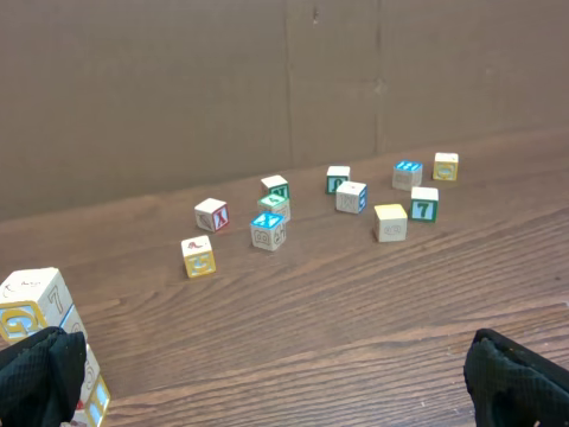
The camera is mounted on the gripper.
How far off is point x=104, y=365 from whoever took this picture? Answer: Roughly 31.0 cm.
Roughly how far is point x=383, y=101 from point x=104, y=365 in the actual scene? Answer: Roughly 54.2 cm.
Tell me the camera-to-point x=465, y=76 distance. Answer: Roughly 64.8 cm.
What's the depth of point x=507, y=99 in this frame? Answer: Roughly 69.1 cm.
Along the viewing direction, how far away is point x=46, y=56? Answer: Roughly 48.1 cm.
